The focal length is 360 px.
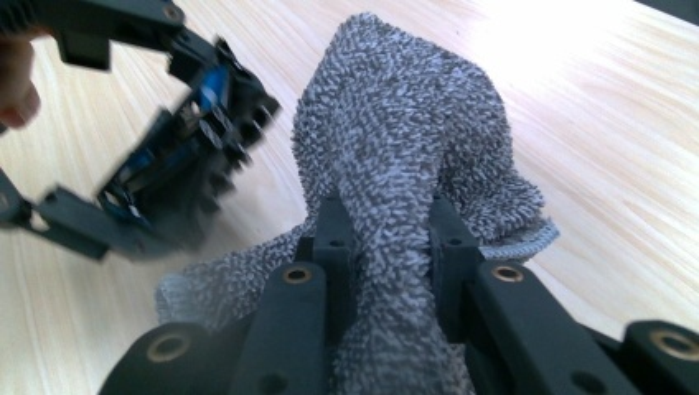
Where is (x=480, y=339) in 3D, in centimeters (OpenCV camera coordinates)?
(2.4, 2.6, 6.5)

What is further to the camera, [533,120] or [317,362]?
[533,120]

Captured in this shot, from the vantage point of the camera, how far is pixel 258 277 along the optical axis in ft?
0.313

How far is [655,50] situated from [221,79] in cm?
31.9

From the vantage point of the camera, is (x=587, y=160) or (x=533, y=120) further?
(x=533, y=120)

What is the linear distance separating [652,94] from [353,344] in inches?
11.62

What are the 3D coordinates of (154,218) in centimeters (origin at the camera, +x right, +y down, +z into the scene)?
(-6.1, 0.7, 11.2)

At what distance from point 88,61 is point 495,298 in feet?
0.550

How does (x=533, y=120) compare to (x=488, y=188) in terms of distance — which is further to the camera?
(x=533, y=120)

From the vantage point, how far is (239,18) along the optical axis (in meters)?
0.364

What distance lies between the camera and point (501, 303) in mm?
60

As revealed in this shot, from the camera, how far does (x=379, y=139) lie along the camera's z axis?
8.8cm

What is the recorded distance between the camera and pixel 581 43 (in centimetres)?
28.5

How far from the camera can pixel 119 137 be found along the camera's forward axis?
0.998 ft

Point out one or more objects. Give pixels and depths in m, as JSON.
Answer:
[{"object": "grey fleecy cloth", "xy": [412, 165], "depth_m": 0.085}]

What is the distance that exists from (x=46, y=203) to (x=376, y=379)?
10.1cm

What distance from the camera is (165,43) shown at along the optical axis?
136 millimetres

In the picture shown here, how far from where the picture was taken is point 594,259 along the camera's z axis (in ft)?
0.656
